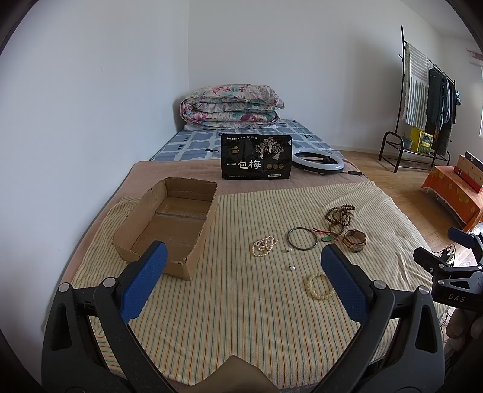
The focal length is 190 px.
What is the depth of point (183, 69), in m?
1.28
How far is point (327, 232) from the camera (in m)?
0.41
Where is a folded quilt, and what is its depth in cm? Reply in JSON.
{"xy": [231, 104], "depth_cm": 121.4}
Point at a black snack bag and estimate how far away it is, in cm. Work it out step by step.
Position in the image: (256, 157)
Endpoints: (220, 156), (292, 156)
Size in the image = 292 - 220 = 72 px
Real size ≈ 23.9 cm
Depth = focal length * real size / size in the image = 190 * 23.9 / 72 = 63.1 cm
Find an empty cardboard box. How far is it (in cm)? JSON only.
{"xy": [169, 224], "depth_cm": 42.3}
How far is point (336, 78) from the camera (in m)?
1.48
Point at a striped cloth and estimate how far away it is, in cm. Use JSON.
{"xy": [241, 302], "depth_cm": 27.2}
